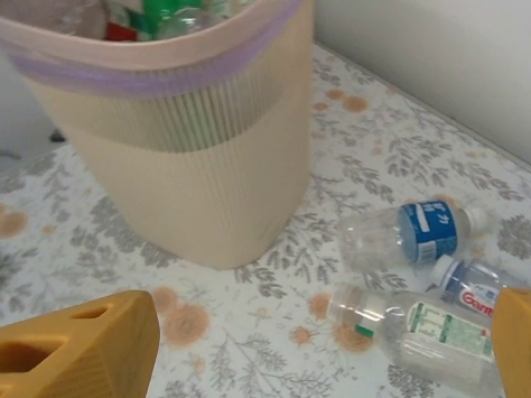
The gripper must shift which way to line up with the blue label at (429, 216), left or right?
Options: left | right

right

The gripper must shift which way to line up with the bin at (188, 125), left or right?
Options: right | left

left

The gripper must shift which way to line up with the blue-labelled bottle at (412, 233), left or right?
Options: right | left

right

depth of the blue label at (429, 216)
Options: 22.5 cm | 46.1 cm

46.1 cm

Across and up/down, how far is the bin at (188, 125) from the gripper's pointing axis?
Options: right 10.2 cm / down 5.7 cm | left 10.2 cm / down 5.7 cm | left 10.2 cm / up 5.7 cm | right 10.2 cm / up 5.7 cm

left 10.2 cm / down 5.7 cm

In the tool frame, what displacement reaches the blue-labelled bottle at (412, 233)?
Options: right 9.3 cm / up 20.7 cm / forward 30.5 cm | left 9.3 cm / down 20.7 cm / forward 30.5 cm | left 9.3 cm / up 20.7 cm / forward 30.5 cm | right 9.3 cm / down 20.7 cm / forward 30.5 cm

right 9.3 cm / down 20.7 cm / forward 30.5 cm

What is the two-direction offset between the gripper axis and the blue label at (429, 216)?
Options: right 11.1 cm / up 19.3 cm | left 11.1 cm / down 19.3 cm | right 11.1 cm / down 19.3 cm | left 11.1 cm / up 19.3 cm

right 11.1 cm / down 19.3 cm

